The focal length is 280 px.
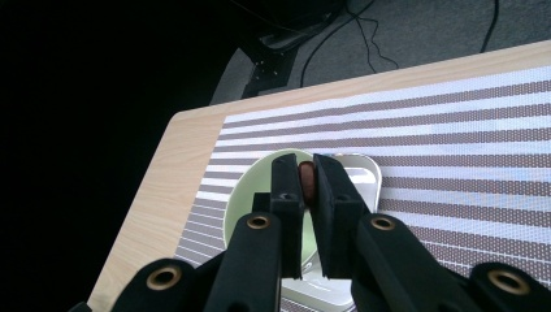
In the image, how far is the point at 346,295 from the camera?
0.25 meters

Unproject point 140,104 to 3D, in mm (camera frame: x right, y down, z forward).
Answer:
(-568, -217, 1193)

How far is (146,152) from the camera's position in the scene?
119.6 cm

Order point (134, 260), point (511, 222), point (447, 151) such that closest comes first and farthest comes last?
point (511, 222)
point (447, 151)
point (134, 260)

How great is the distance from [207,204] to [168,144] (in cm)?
22.6

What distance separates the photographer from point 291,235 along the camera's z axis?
78mm

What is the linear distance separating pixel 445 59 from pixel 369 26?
44.7cm

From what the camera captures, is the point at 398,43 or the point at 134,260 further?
the point at 398,43

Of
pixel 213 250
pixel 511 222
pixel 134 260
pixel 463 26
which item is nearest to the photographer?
pixel 511 222

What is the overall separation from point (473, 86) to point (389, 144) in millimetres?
93

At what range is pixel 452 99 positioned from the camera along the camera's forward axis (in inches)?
10.74

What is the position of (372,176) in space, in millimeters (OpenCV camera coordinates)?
(98, 20, 284)

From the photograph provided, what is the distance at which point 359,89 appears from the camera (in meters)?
0.35

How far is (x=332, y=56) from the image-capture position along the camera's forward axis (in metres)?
1.44

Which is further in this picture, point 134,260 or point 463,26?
point 463,26

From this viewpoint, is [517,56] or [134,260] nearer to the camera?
[517,56]

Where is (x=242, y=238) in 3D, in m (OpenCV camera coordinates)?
(-0.007, 0.019, 0.065)

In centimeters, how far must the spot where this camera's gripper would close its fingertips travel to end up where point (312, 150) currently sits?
24.1

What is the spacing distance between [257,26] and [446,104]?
1.63m

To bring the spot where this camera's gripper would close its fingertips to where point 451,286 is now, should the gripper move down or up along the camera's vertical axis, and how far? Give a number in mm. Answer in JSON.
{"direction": "down", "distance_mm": 17}

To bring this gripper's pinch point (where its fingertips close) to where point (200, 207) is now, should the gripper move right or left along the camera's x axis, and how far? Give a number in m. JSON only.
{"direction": "left", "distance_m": 0.123}

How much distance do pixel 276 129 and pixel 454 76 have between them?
22.2cm

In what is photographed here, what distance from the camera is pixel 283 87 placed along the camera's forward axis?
5.096 feet

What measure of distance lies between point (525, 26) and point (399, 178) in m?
1.07

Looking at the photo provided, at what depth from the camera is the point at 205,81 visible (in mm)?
1490

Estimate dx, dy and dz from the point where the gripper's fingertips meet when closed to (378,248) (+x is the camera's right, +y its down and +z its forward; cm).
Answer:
(1.3, 1.3, -5.2)

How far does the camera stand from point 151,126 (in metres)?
1.23
